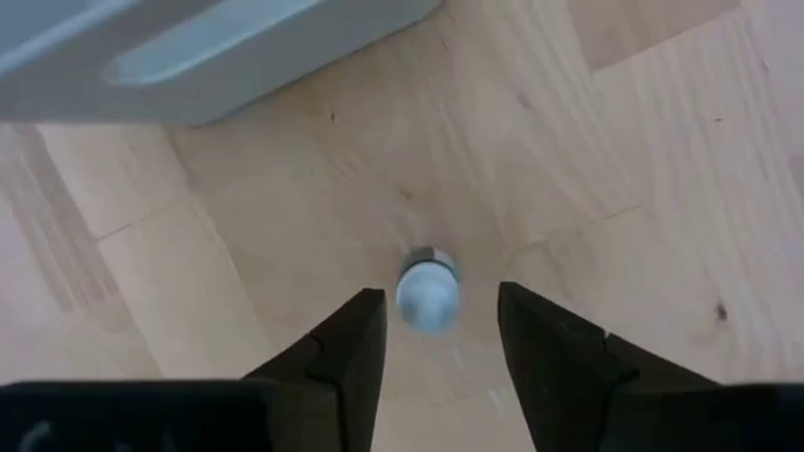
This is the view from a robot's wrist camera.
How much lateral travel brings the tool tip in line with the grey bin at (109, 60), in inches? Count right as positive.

-2.4

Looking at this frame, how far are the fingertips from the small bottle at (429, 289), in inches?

0.2

